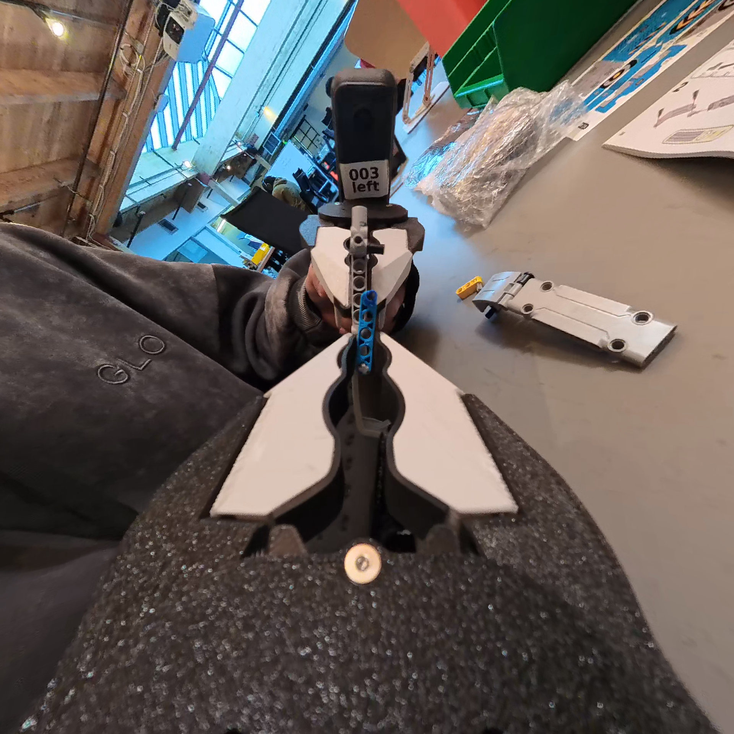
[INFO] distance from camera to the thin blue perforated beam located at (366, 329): 14.0 cm.
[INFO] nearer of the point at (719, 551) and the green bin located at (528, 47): The point at (719, 551).
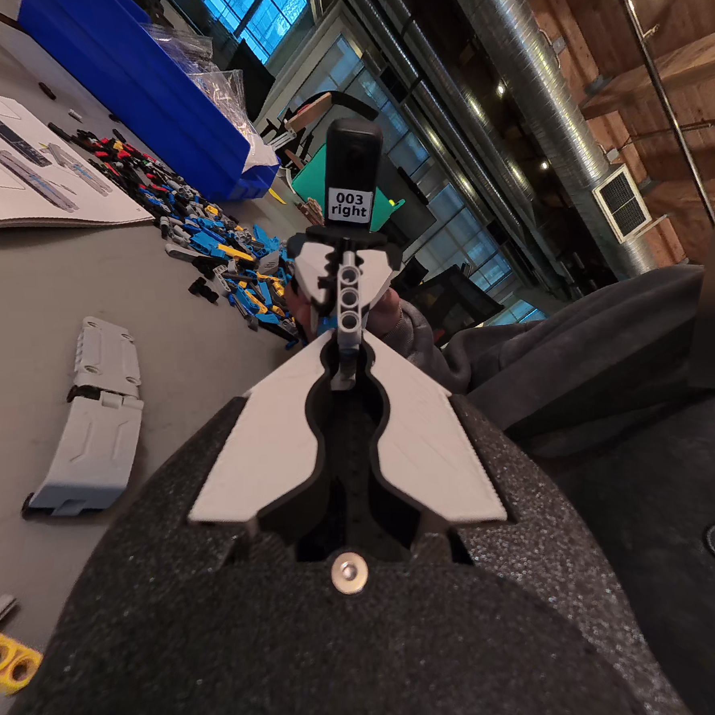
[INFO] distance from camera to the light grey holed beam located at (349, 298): 11.1 cm.
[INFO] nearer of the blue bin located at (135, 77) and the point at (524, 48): The blue bin located at (135, 77).
